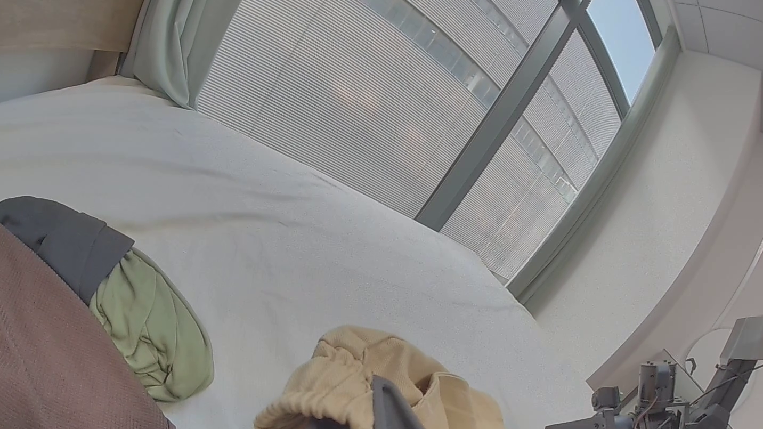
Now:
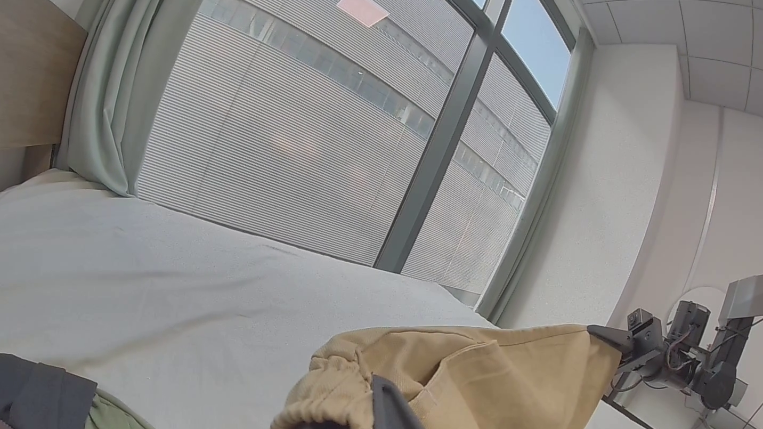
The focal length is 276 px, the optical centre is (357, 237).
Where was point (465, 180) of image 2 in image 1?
[521, 162]
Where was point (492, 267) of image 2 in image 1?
[529, 253]
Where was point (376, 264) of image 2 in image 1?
[416, 218]
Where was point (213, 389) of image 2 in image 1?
[242, 274]
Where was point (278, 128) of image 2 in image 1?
[342, 68]
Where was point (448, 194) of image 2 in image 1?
[501, 166]
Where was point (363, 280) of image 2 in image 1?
[402, 227]
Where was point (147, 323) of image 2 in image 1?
[192, 209]
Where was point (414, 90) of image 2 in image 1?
[485, 57]
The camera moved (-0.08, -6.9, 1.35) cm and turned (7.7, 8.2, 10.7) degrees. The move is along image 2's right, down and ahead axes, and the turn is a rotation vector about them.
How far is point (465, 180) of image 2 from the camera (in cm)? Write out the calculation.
Match in image 1: (521, 162)
Lens distortion: too large to triangulate
Depth by eye ≈ 159.5 cm
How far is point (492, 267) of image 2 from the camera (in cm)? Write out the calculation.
Match in image 1: (529, 253)
Lens distortion: too large to triangulate
Depth by eye ≈ 197.4 cm
